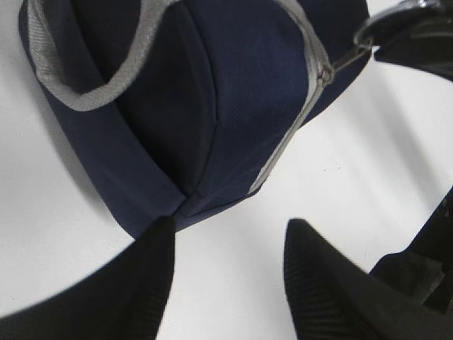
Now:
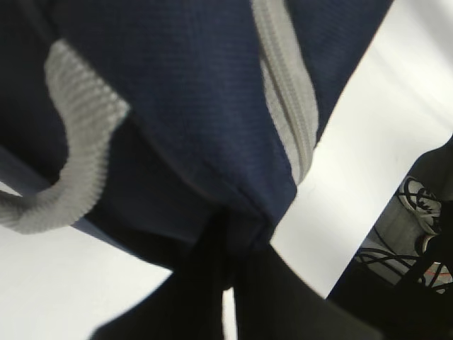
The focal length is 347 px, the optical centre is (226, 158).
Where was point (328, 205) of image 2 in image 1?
hidden
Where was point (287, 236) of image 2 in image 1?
[278, 296]
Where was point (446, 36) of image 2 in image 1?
[417, 166]
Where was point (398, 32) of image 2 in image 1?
[380, 155]
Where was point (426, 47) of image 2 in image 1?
[401, 170]
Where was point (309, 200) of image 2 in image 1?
hidden
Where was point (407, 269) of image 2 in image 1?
out of view
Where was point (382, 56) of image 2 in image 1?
[367, 170]
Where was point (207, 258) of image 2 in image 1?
on the gripper
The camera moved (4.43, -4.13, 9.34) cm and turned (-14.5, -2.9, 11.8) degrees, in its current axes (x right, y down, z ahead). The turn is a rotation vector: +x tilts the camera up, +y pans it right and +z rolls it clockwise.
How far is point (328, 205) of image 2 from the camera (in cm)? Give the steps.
Match in image 1: hidden, so can't triangulate
Depth by eye ≈ 38.2 cm
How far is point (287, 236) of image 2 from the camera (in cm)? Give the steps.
Match in image 1: (278, 296)
Lens distortion: small
Without the rotation = (278, 296) rotated by (14.5, 2.9, -11.8) degrees = (310, 189)
Disparity in y = 189 - 236 = -47 px
Pixels from centre = 189 - 158 = 31 px
Depth = (focal length * move down - pixels from centre * move ahead) / disparity = (347 * (-4.13) - 31 * 9.34) / (-47) = (-1433.11 - 289.54) / (-47) = -1722.65 / (-47) = 36.7 cm
